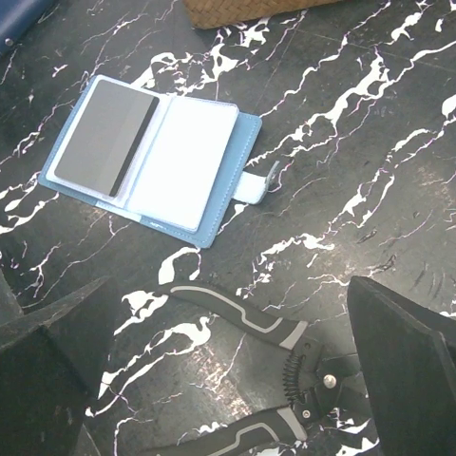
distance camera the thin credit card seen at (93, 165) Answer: 31.0 centimeters
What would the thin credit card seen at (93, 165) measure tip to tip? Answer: 8.5 centimeters
